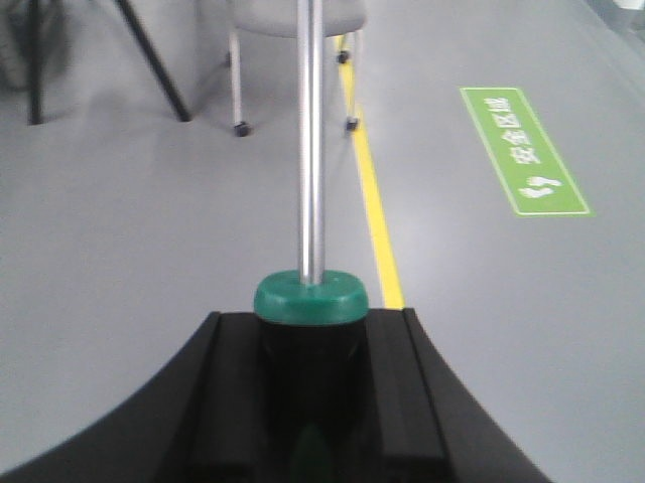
Input: Camera distance of the surface at [340, 106]? In meters, please. A rough figure will do.
Output: That's 2.0 m.
Input: Say which is more distant from the camera: the surface at [201, 356] or the surface at [531, 196].
Output: The surface at [531, 196] is farther.
Input: Which object lies further away from the lens, the surface at [595, 164] or the surface at [408, 276]?
Output: The surface at [595, 164] is further.
Input: So how far away from us is the surface at [382, 202] in this picture? In meters, please. A rough figure will do.
Output: 1.7 m or so.
Input: Can you estimate how far the surface at [595, 164] is from the surface at [340, 106]? In meters, please. A rough figure will do.
Output: Roughly 1.0 m.
